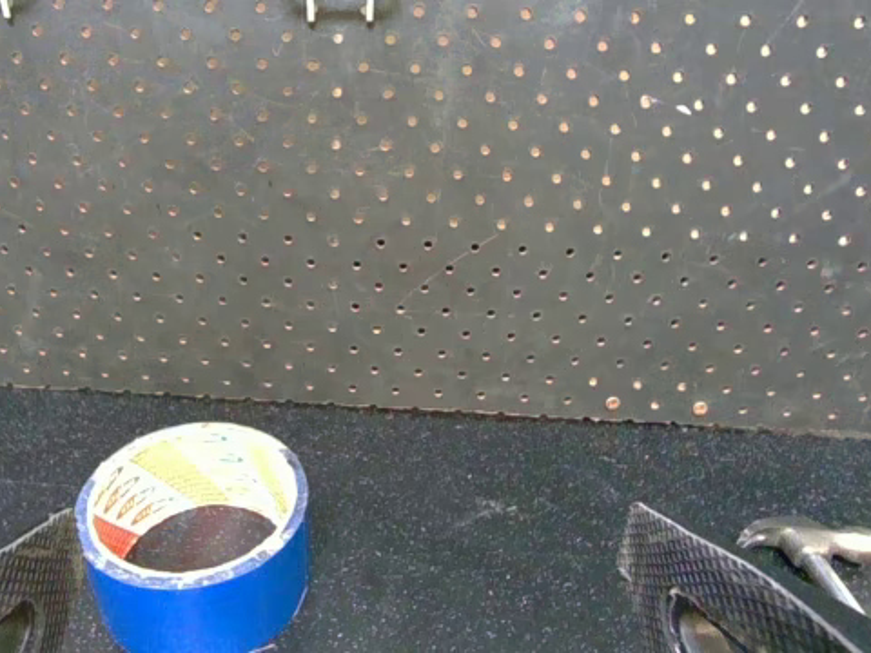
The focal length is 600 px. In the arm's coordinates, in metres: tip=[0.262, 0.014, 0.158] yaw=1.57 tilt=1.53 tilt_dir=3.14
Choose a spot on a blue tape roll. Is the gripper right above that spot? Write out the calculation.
Blue tape roll: at (193, 532)
Spot straight below the gripper: below the picture
Error right in the picture: about -0.075 m
Error up in the picture: about 0.125 m
Picture right, in the arm's axes = (cos(yaw), sin(yaw)) = (cos(1.57), sin(1.57)) = (0.001, 1.000)
Picture up, in the arm's axes = (-sin(yaw), cos(yaw)) = (-1.000, 0.001)
Move = error right * picture right + error up * picture up = -0.075 * (0.001, 1.000) + 0.125 * (-1.000, 0.001) = (-0.125, -0.075) m
New position = tip + move = (0.262, 0.014) + (-0.125, -0.075) = (0.137, -0.061) m
Length of the move = sqrt((-0.125)^2 + (-0.075)^2) = 0.146 m
Lined up (within 0.02 m)? 0.146 >= 0.02, so no
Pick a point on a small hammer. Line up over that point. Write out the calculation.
Small hammer: at (815, 541)
Spot straight below the gripper: below the picture
Error right in the picture: about 0.212 m
Error up in the picture: about 0.116 m
Picture right, in the arm's axes = (cos(yaw), sin(yaw)) = (cos(1.57), sin(1.57)) = (0.001, 1.000)
Picture up, in the arm's axes = (-sin(yaw), cos(yaw)) = (-1.000, 0.001)
Move = error right * picture right + error up * picture up = 0.212 * (0.001, 1.000) + 0.116 * (-1.000, 0.001) = (-0.116, 0.212) m
New position = tip + move = (0.262, 0.014) + (-0.116, 0.212) = (0.146, 0.226) m
Length of the move = sqrt((-0.116)^2 + 0.212^2) = 0.242 m
Lined up already (within 0.02 m)? 0.242 >= 0.02, so no
